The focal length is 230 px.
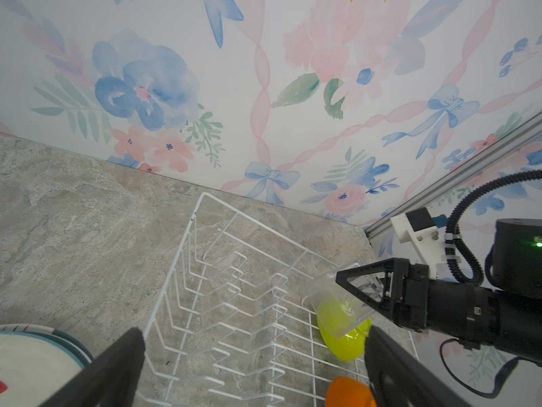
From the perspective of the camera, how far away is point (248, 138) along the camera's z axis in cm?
46.4

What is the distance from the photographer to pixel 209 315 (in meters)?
0.354

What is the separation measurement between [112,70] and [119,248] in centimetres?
24.5

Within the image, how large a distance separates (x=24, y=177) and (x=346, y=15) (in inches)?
20.49

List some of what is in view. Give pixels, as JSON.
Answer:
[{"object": "held glass", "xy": [332, 306]}]

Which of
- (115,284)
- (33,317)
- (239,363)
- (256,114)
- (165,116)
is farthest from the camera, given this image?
(256,114)

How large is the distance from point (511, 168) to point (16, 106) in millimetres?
1048

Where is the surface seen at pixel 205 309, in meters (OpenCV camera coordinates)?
(-0.107, 0.160, 0.356)

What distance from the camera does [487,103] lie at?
0.543m

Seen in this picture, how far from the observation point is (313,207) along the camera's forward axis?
698mm

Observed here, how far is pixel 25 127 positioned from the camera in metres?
0.340

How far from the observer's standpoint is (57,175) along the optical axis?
0.335 m

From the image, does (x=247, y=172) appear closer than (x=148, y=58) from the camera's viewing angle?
No

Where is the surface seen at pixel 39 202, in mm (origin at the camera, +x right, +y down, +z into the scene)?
(-331, -1, 301)

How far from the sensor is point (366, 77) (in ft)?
1.407

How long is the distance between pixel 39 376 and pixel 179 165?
0.354m

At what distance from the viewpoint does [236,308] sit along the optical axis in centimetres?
38.1

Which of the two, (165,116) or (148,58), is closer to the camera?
(148,58)
